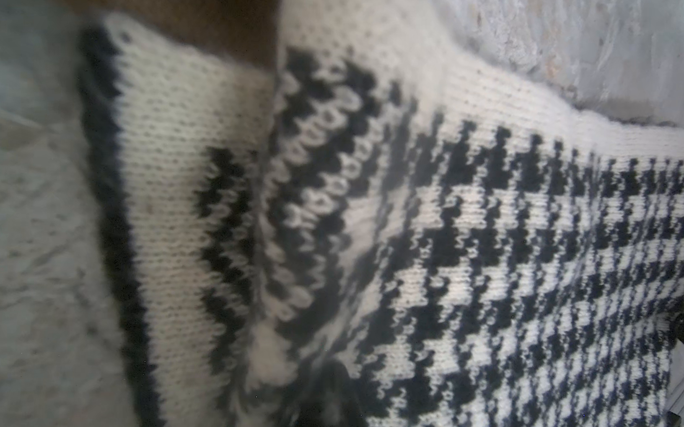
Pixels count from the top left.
Depth to point [47, 124], please.
The camera is 2.3 inches from point [47, 124].
With point [222, 135] as zero, what's the depth of the scarf @ [506, 253]?
Just about 2.0 inches.
Say which is more distant from the camera: point [584, 133] or point [100, 228].
Point [584, 133] sits farther back.
I'm wondering how far the scarf @ [506, 253] is from point [100, 359].
Somewhere around 5.6 inches.
Distance, point [100, 228] to point [584, 133]?
It comes to 8.0 inches.
Camera-to-point [104, 276] range?
About 2.7 inches from the camera.
